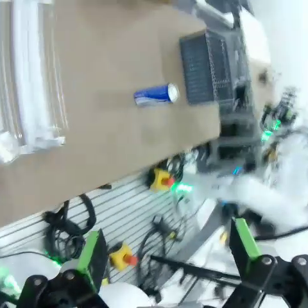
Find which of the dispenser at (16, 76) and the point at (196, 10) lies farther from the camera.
the point at (196, 10)
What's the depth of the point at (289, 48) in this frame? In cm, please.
327 centimetres
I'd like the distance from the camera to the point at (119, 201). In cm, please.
85 centimetres
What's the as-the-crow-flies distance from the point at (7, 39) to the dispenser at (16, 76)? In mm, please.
95 millimetres
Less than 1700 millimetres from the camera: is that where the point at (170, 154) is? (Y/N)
Y
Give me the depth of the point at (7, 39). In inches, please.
16 inches
